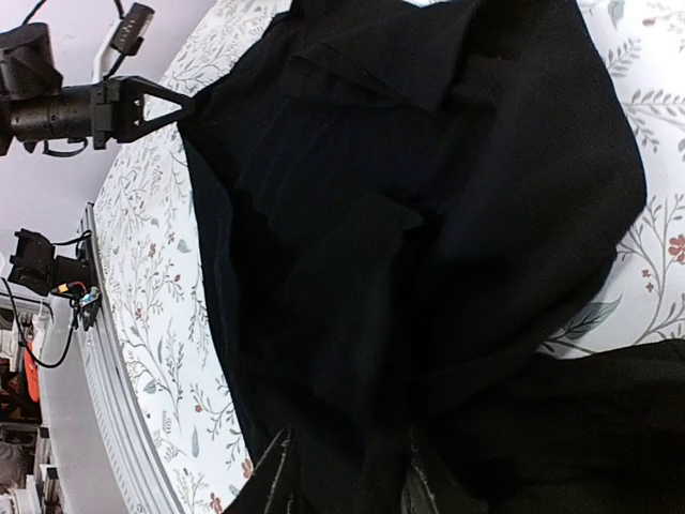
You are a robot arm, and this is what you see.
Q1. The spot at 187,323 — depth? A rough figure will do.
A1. 12 inches

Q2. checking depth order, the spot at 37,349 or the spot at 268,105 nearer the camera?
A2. the spot at 268,105

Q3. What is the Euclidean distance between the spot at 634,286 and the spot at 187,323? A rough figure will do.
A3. 13 inches

